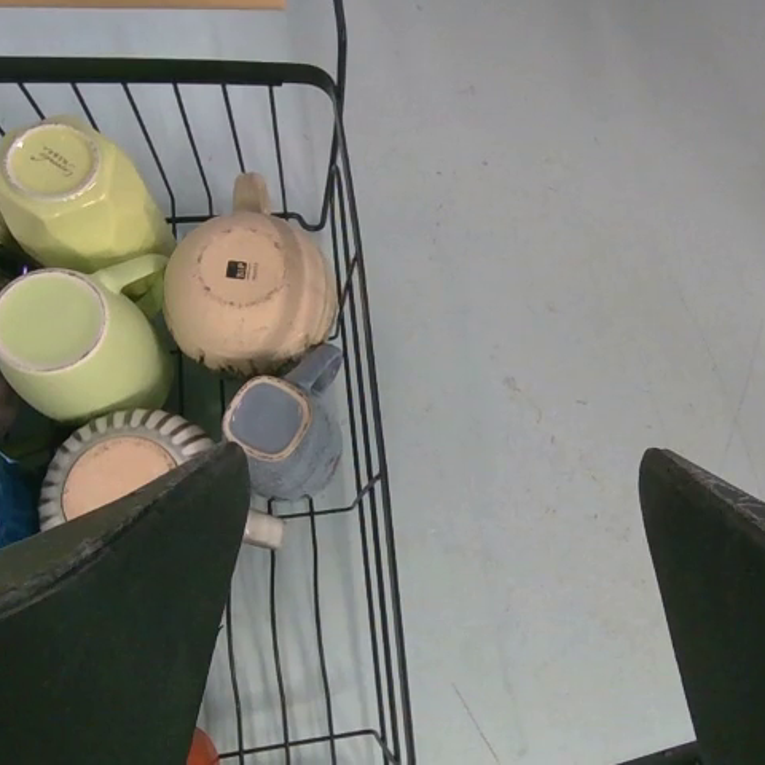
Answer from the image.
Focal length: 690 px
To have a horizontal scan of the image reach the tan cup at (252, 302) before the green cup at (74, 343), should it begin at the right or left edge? Right
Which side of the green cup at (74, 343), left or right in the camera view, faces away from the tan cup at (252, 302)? Left
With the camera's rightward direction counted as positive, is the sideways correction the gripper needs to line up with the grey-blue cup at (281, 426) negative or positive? Negative
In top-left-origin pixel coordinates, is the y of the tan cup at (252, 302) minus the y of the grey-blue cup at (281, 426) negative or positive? Negative
